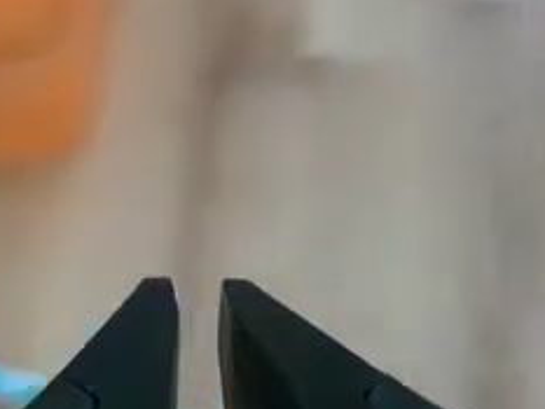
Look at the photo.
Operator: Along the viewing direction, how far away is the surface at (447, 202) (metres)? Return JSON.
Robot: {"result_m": 0.316}
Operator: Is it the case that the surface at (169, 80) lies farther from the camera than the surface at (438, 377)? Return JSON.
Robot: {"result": true}
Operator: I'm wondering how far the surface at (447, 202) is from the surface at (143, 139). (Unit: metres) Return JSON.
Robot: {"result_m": 0.126}
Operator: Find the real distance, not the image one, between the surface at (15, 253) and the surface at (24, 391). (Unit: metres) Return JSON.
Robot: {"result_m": 0.062}
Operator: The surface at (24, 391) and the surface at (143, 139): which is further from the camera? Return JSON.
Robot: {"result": "surface at (143, 139)"}
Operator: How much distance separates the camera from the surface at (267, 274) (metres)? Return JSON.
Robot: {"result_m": 0.295}
